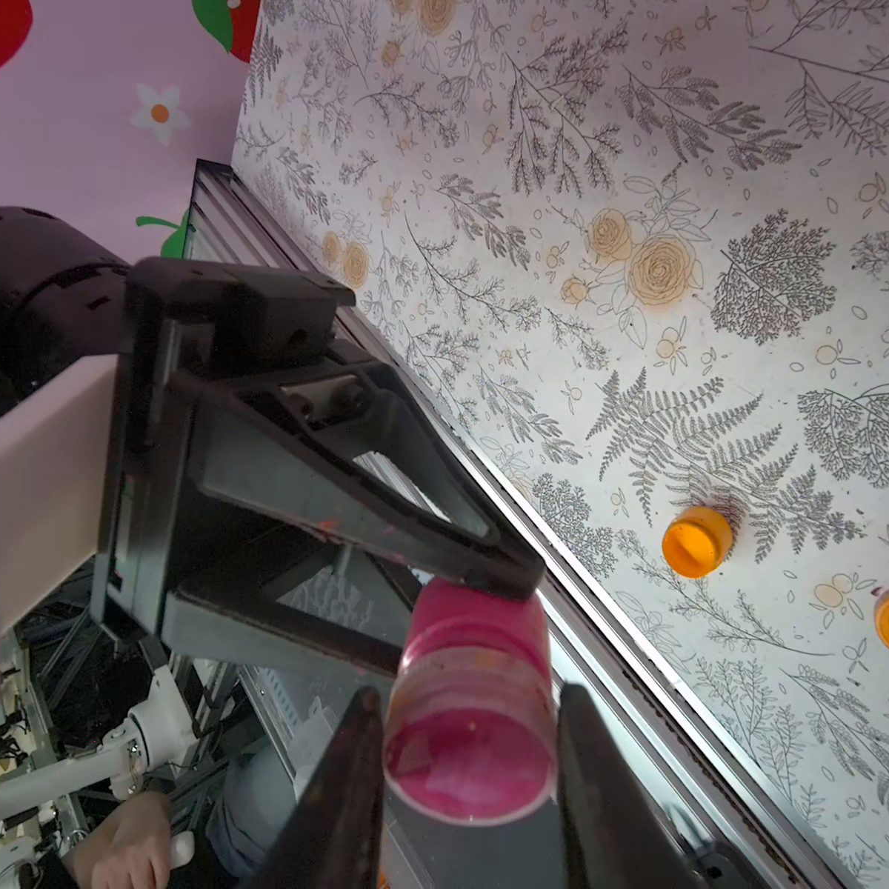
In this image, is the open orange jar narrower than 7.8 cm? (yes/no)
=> Yes.
